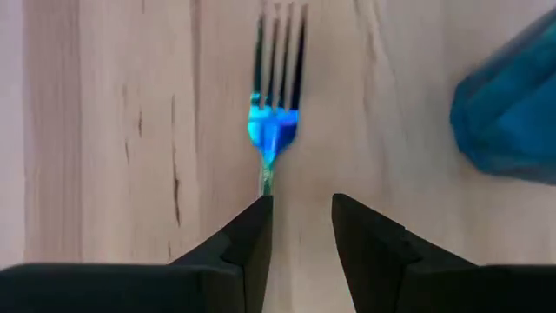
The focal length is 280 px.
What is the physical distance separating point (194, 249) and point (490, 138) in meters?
0.13

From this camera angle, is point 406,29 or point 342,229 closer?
point 342,229

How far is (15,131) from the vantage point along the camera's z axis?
142 mm

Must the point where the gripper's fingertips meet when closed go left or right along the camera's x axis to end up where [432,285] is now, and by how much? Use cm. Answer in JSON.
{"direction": "right", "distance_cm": 1.7}

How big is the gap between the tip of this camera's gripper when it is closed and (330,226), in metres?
0.04

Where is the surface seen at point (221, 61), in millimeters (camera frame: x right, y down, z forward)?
(-30, -50, 144)

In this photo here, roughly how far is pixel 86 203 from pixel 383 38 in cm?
17.3

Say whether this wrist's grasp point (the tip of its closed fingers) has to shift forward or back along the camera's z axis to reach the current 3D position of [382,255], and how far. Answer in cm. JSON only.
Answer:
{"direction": "back", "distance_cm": 4.2}

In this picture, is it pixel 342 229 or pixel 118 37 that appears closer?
pixel 342 229

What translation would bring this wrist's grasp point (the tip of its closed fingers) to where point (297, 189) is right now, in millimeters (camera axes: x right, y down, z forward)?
(-2, -4, 31)

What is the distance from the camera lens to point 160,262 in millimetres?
139

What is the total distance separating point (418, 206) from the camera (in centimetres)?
14.0

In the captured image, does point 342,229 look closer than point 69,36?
Yes

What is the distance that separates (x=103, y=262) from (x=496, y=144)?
0.621 feet

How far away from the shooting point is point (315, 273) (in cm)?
13.8

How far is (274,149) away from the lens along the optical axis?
13.7cm

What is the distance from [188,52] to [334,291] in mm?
141

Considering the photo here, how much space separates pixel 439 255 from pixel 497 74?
0.317 feet

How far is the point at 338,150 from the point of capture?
0.14 m

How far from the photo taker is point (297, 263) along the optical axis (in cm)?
13.8

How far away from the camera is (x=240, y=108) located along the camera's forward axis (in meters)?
0.14

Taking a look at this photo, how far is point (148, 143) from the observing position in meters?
0.14

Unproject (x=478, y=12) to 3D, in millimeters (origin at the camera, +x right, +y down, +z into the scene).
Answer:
(103, -76, 145)

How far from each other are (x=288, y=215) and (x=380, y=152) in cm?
5.6

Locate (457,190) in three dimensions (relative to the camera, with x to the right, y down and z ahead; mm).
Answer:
(89, 16, 140)
